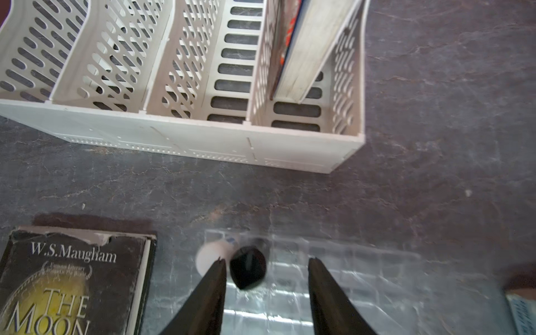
What is the vector from the point where the gripper's fingertips close together to the book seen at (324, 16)? Camera axes: x right, y down, z forward. Unit: m.
[0.042, -0.148, 0.038]
